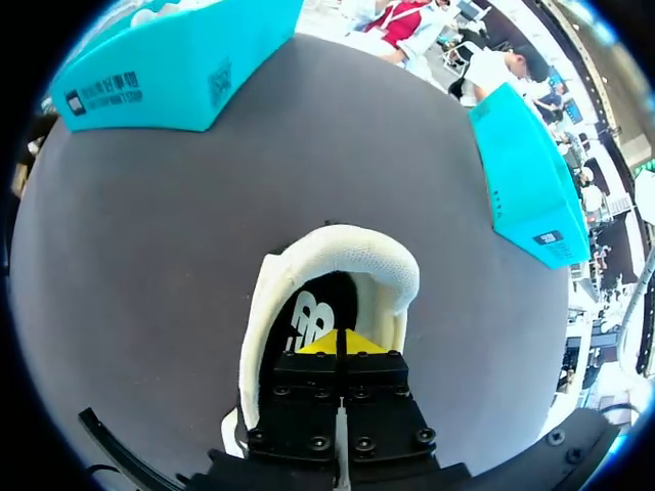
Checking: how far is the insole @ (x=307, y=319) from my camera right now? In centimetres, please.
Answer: 12.8 centimetres.
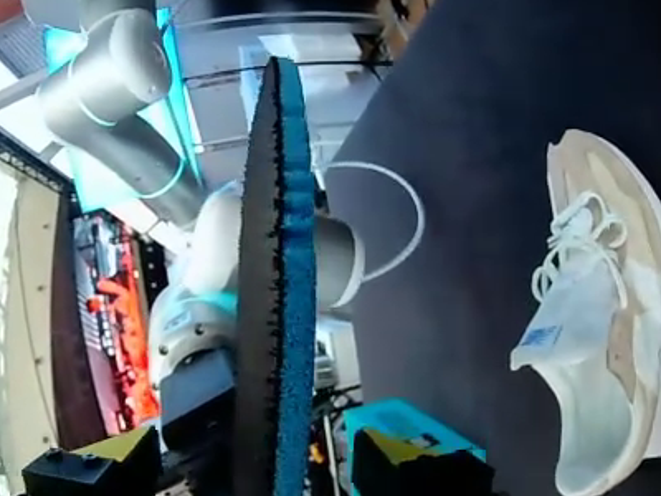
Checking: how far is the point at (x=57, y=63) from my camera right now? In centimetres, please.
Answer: 110.8 centimetres.
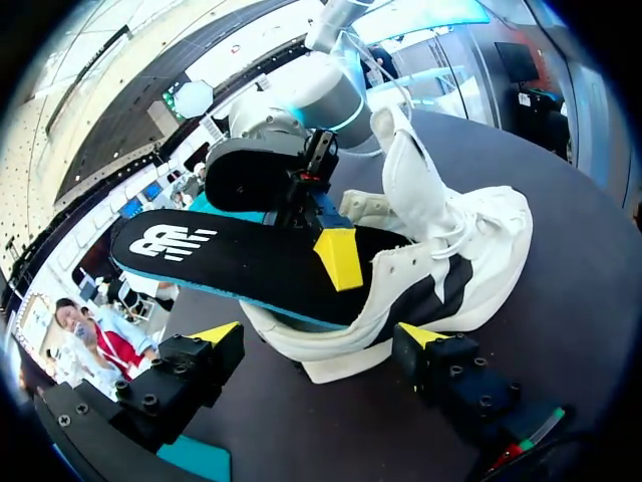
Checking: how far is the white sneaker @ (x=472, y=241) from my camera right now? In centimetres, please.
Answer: 12.4 centimetres.
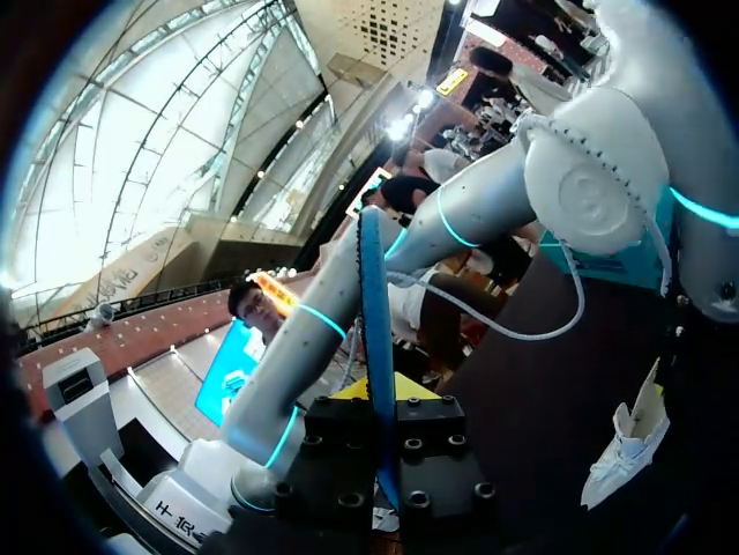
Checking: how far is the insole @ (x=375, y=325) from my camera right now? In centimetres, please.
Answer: 8.3 centimetres.
